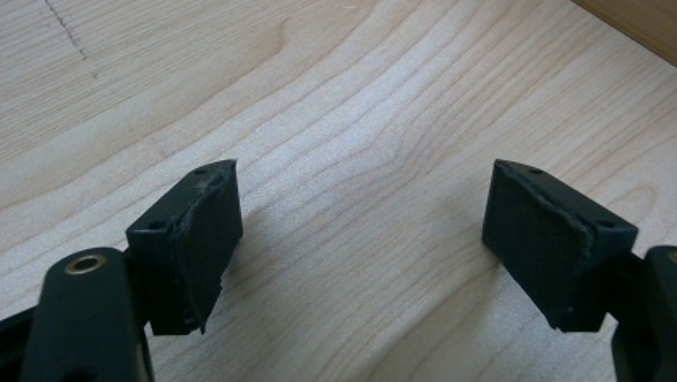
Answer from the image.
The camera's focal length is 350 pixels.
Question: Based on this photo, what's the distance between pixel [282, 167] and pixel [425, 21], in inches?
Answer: 3.4 inches.

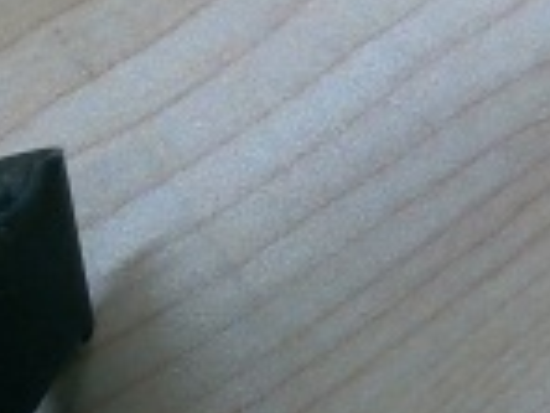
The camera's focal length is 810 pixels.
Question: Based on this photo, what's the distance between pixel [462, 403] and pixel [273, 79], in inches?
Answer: 1.9 inches.

